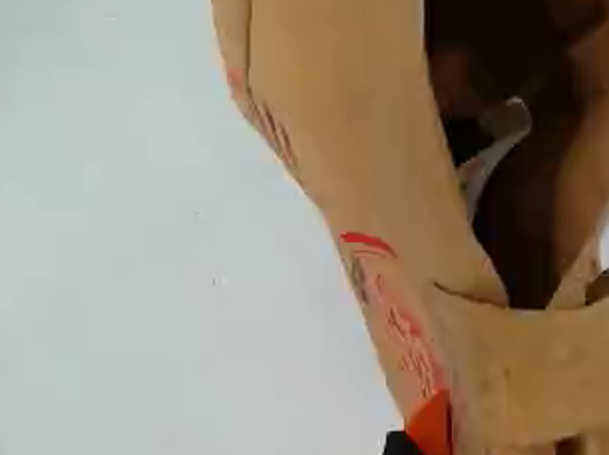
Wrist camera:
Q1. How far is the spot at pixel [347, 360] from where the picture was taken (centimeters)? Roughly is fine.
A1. About 67 cm.

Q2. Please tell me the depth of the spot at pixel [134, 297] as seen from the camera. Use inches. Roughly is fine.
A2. About 30 in.

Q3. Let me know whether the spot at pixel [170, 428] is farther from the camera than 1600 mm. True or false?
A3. False.

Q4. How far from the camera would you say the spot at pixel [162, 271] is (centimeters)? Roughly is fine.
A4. About 74 cm.

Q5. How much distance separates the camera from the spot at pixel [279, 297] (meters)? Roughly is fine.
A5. About 0.69 m.

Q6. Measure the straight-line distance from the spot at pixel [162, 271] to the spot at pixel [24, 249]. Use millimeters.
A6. About 200 mm.

